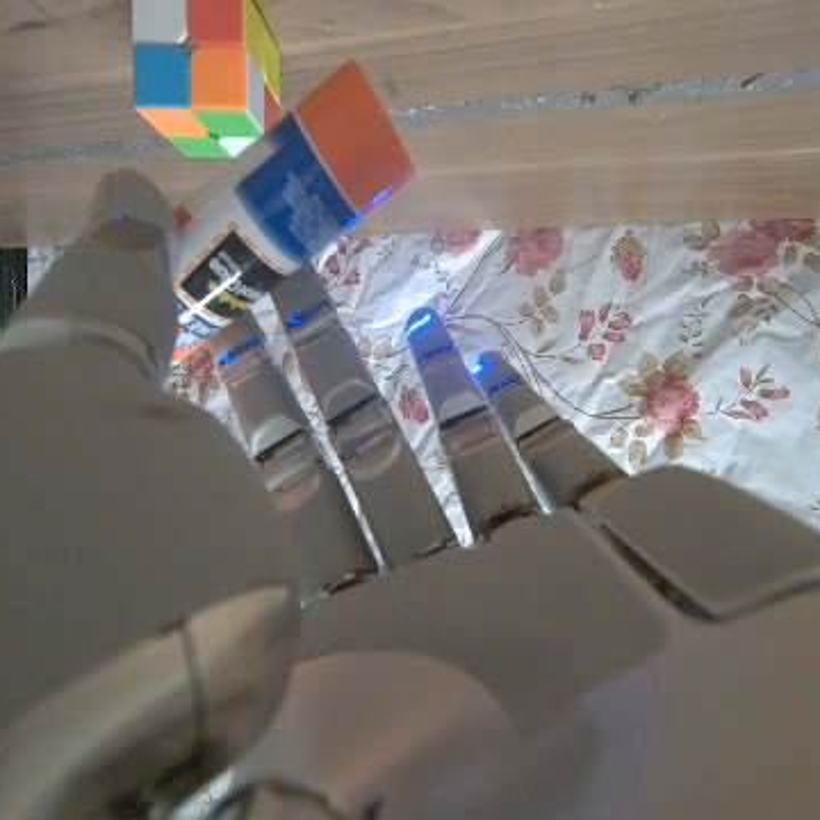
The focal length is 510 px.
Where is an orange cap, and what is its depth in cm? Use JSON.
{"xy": [345, 121], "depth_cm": 10.7}
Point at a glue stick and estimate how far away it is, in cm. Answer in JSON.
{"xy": [294, 192], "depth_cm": 11.1}
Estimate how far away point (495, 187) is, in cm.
44.2
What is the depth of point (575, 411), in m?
0.539
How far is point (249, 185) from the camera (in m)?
0.110
